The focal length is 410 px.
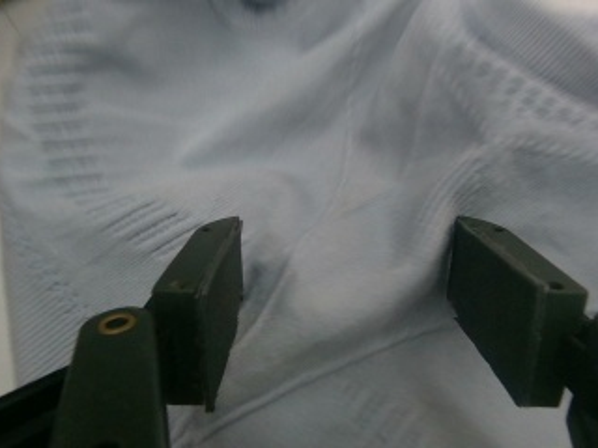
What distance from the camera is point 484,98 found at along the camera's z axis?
0.341 feet

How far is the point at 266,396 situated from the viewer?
0.094m

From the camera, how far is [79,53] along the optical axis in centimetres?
14.5

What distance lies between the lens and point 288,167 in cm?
14.0

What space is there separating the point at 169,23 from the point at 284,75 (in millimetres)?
52

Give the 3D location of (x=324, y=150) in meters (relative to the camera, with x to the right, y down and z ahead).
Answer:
(0.009, -0.025, 0.139)

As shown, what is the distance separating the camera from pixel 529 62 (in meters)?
0.116

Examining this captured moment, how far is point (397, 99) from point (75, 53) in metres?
0.113

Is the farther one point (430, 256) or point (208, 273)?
point (430, 256)

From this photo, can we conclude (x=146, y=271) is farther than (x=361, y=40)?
No

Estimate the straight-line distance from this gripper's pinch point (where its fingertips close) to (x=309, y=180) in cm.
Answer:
2.9

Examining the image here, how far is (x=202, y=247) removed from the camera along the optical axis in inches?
3.33

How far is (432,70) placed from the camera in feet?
0.378

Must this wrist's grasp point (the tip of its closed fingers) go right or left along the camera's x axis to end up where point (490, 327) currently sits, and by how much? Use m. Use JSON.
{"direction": "right", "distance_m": 0.027}

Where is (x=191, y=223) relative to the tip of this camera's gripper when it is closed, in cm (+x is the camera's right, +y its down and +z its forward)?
(-4.3, -0.7, 0.7)

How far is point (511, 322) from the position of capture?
0.074m

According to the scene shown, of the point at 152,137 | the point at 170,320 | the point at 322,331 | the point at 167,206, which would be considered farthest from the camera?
the point at 152,137

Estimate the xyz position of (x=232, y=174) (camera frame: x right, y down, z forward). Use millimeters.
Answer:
(-22, -17, 137)

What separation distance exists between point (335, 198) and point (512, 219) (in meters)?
0.048

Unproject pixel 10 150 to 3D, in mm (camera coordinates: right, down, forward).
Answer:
(-93, -24, 132)

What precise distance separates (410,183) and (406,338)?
41 millimetres

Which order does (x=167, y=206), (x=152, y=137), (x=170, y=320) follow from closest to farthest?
(x=170, y=320) < (x=167, y=206) < (x=152, y=137)

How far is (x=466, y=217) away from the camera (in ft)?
0.318

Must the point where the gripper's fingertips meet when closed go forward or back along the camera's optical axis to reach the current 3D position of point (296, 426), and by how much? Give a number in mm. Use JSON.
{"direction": "back", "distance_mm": 19}

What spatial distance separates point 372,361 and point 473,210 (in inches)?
1.76

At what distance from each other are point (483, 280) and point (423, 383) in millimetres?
30

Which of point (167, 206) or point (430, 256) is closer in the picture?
point (430, 256)
